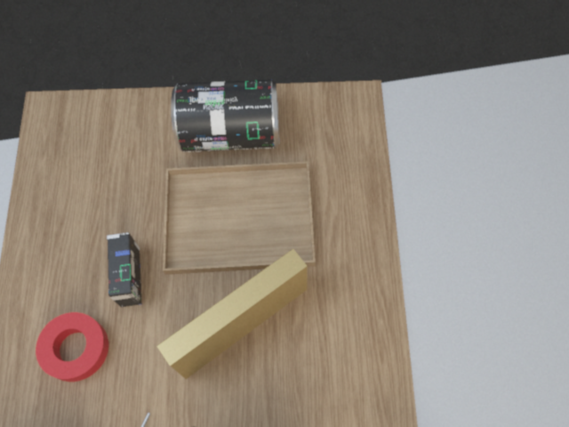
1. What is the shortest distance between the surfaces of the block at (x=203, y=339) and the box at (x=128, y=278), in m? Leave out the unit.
0.068
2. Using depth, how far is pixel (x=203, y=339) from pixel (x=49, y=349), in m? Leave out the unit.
0.167
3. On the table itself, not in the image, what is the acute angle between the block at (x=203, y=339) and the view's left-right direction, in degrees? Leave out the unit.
37
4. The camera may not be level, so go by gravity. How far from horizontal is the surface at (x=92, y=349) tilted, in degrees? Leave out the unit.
0
